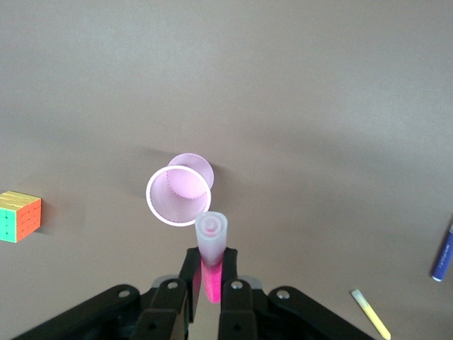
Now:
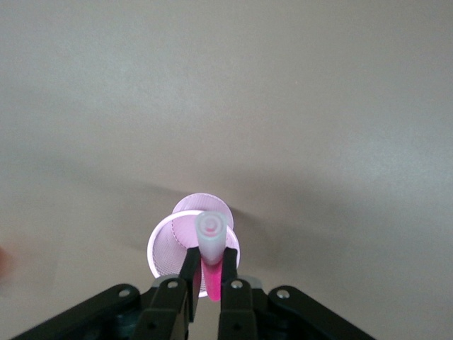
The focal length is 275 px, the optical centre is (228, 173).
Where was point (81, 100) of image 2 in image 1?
[88, 85]
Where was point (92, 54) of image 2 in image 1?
[92, 46]
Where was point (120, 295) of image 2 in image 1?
on the gripper
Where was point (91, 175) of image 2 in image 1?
[102, 143]
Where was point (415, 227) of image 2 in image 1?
[358, 173]
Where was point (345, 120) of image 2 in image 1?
[298, 89]
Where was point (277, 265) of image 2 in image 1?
[249, 206]
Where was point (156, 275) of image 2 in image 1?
[153, 212]
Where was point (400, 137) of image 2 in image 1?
[344, 100]
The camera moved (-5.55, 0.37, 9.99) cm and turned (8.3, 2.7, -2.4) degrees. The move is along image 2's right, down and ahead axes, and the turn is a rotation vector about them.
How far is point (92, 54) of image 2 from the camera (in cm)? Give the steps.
Match in image 1: (92, 46)
Lens distortion: small
Without the rotation = (92, 46) rotated by (-8.3, -2.7, 2.4) degrees = (88, 84)
Parallax in y = 84 - 54 = 30 px
Pixels from centre = 84 - 173 = -89 px
Depth = (focal length * move down - pixels from centre * move ahead) / parallax = (275 * 0.37 - (-89) * 9.99) / 30 = (101.75 - (-889.11)) / 30 = 990.86 / 30 = 33.0 cm
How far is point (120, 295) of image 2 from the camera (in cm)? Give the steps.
Match in image 1: it moves with the camera, so can't triangulate
Depth: about 10.9 cm
